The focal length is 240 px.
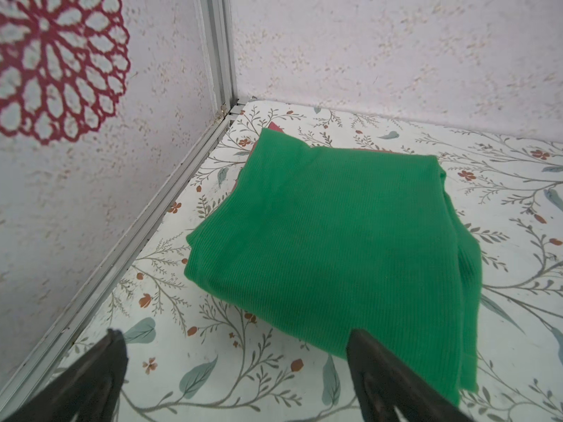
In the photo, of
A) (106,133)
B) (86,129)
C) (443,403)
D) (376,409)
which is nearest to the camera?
(443,403)

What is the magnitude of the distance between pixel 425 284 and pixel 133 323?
21.4 centimetres

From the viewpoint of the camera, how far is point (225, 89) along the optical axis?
16.04 inches

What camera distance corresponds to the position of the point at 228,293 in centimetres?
15.5

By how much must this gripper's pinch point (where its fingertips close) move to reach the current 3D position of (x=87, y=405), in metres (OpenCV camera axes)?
(-0.041, 0.006, -0.030)

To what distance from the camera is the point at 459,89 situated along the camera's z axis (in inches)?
13.88

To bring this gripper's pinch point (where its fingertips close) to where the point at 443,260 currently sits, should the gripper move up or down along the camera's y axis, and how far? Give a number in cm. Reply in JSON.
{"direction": "up", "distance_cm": 2.3}

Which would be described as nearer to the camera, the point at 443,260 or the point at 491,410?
the point at 443,260

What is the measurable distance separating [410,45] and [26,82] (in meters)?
0.410

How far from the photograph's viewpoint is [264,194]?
19.7 centimetres

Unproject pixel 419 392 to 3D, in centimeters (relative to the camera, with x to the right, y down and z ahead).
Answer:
(3.5, 4.4, 6.9)

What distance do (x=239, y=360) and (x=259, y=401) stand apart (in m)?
0.027

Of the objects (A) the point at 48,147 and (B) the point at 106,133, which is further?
(B) the point at 106,133

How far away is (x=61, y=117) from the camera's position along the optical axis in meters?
0.181

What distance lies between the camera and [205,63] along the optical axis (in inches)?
14.47

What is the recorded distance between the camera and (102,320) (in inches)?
7.18

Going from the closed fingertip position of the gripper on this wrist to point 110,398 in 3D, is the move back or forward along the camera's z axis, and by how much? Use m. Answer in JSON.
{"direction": "back", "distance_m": 0.020}

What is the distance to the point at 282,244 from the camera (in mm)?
171

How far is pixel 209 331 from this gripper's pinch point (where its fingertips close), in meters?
0.111

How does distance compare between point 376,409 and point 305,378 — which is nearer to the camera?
point 376,409

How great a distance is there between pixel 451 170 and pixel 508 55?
0.141 m

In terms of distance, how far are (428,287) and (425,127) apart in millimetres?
268

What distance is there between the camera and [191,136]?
0.379 m

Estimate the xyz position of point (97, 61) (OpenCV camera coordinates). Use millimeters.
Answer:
(-179, -137, 201)

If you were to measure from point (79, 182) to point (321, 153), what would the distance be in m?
0.246

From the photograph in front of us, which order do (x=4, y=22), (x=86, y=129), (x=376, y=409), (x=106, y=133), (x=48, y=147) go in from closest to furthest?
(x=376, y=409) → (x=4, y=22) → (x=48, y=147) → (x=86, y=129) → (x=106, y=133)

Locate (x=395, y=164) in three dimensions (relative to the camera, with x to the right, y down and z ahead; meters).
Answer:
(0.092, -0.036, 0.217)
